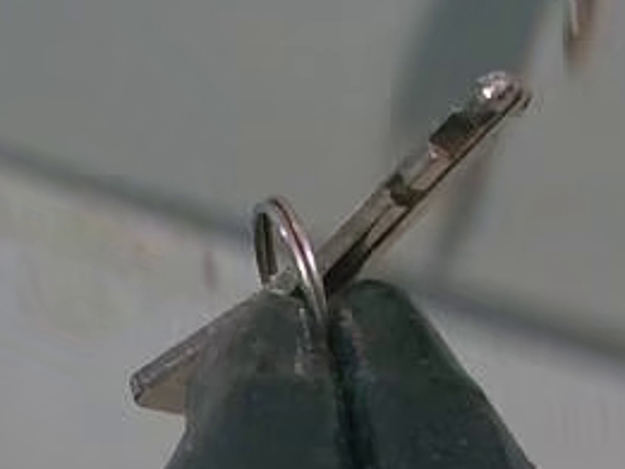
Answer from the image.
Query: How far does the camera sit from the spot at pixel (75,374) (centimeters)? Digits only.
Result: 29.3
Query: How much distance separates the camera from the spot at pixel (480,34) (centimeters)? Digits only.
Result: 20.8
Query: distance camera the spot at pixel (283,32)
Answer in centimeters. Digits only.
Result: 22.8
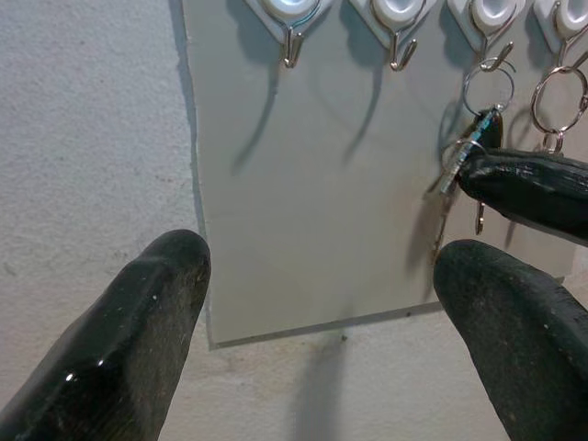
Query: How far does the camera sit from the spot at pixel (169,248) (centimeters)? Digits only.
Result: 8.7
Query: How much distance separates the camera from the spot at pixel (342,165) (centimeters)? Digits only.
Result: 22.4
Query: distance camera the spot at pixel (89,43)
Answer in centimeters. Digits only.
Result: 17.4
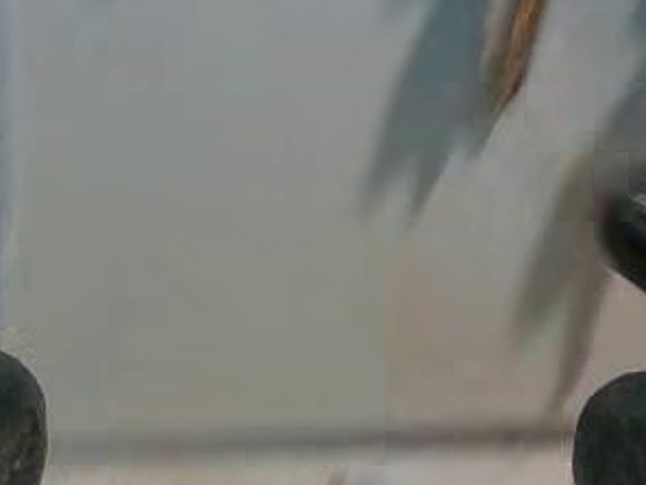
Query: How far does the camera sit from the spot at pixel (523,259) (centimeters)? Digits only.
Result: 24.5
Query: How much distance separates the camera from the spot at pixel (142,322) (centimeters)? Digits only.
Result: 21.9
Query: distance camera the spot at pixel (597,85)
Answer in centimeters. Digits only.
Result: 23.5
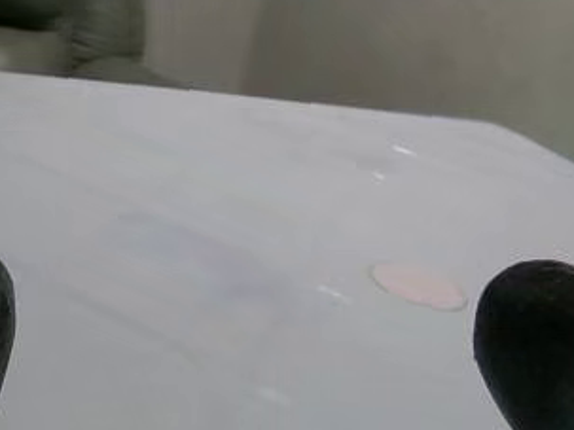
Query: How far does the camera sit from the spot at pixel (330,385) (centimeters)? Digits only.
Result: 32.4
Query: How much distance separates the camera from the spot at pixel (163,103) (centimeters)? Digits only.
Result: 76.6
Query: distance camera the spot at pixel (154,264)
Answer in centimeters. Digits only.
Result: 39.2
